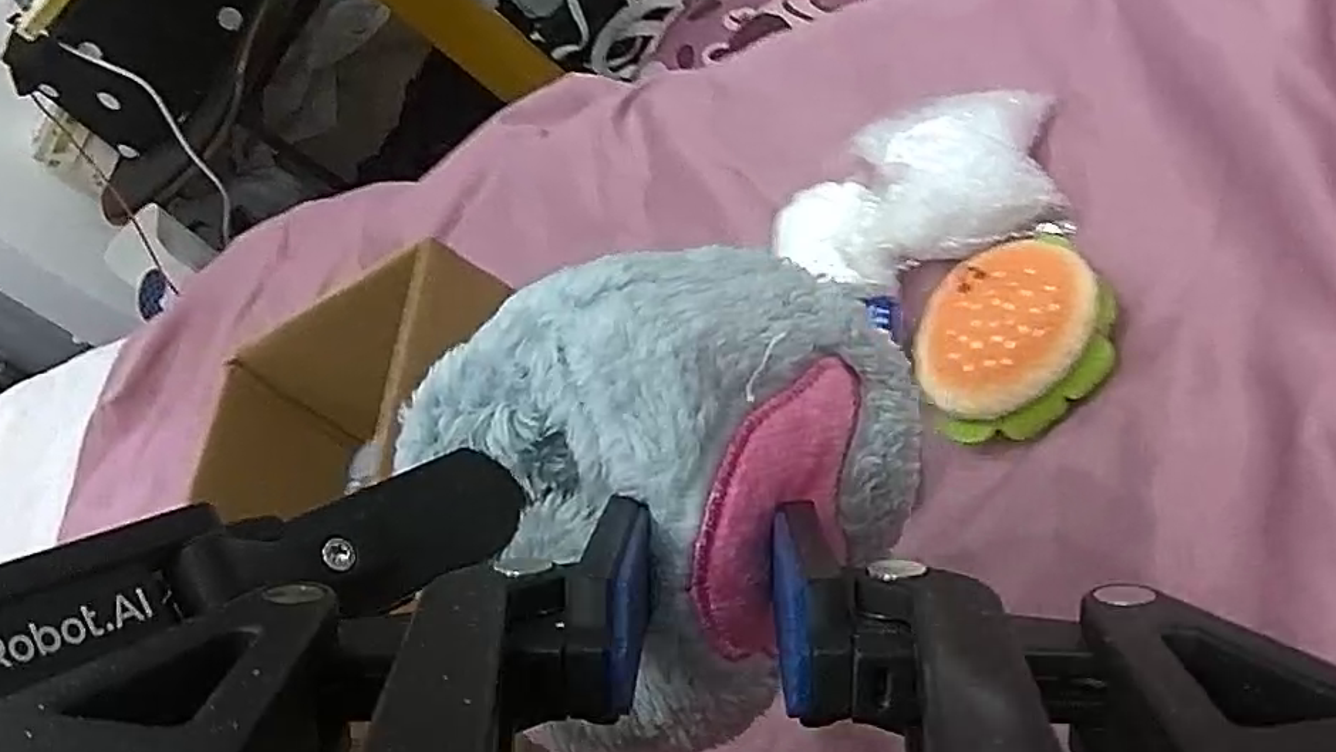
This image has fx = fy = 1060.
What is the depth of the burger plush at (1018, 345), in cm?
30.0
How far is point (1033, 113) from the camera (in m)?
0.332
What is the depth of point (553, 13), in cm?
133.9
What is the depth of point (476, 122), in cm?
133.0
